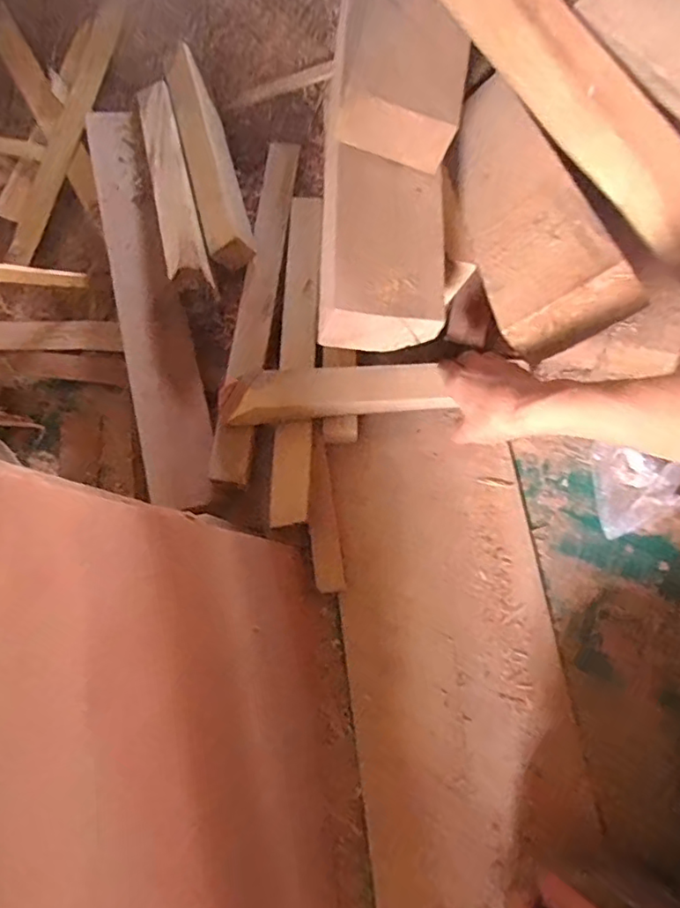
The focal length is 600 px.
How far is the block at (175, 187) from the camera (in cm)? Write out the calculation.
Edges: (162, 81), (213, 292)
Physical size ~ 28.0 cm
Size in pixels = sqrt((213 - 162)**2 + (292 - 81)**2) = 217 px
Depth = focal length * physical size / size in pixels = 600 * 28.0 / 217 = 77.4 cm
